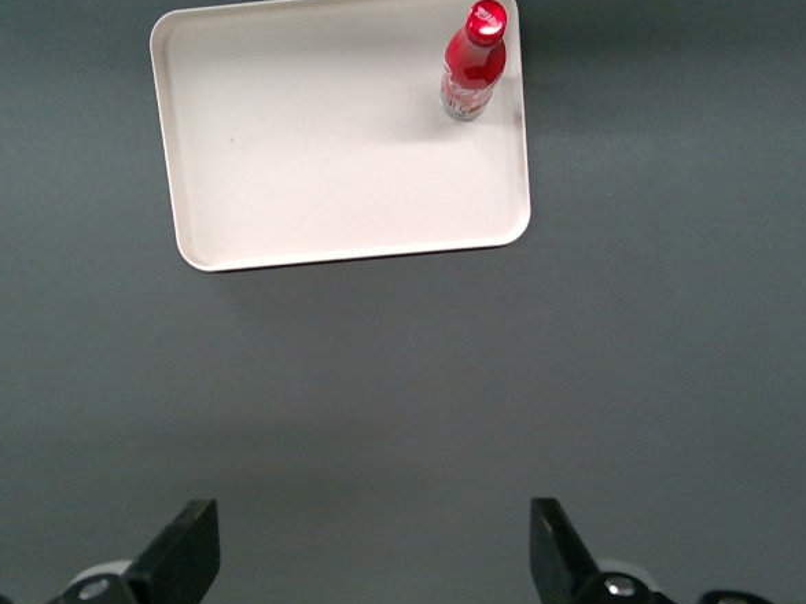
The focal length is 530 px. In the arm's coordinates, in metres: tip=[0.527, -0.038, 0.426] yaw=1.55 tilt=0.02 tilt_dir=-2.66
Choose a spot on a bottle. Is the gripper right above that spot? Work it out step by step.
Bottle: pixel (475, 50)
Spot straight below the gripper: (397, 330)
Offset right in the picture ~ 0.067 m
Offset up in the picture ~ 0.231 m
Picture right, in the arm's axes = (cos(yaw), sin(yaw)) = (cos(1.55), sin(1.55)) = (0.021, 1.000)
Picture up, in the arm's axes = (-sin(yaw), cos(yaw)) = (-1.000, 0.021)
Move = offset right * picture right + offset up * picture up = 0.067 * (0.021, 1.000) + 0.231 * (-1.000, 0.021) = (-0.230, 0.072) m
New position = tip + move = (0.527, -0.038) + (-0.230, 0.072) = (0.297, 0.034) m
Distance to move = sqrt((-0.230)**2 + 0.072**2) = 0.241 m
Lined up (within 0.02 m)? 0.241 >= 0.02, so no
